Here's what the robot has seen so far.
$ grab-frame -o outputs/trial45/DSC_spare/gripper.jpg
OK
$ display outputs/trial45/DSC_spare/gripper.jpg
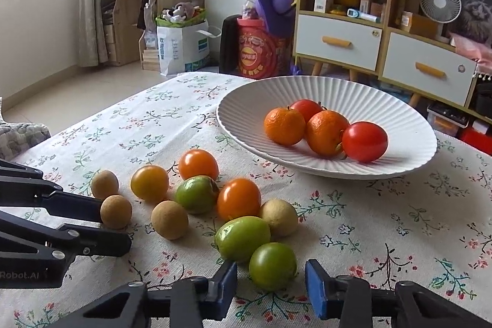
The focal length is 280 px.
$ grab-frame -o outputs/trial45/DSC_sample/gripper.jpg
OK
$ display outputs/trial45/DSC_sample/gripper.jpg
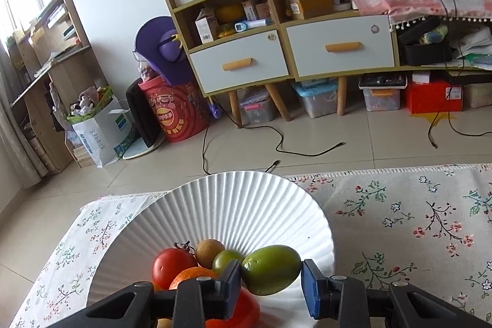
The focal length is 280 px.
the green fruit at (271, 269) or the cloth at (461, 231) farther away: the cloth
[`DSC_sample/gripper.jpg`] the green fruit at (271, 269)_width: 30 mm
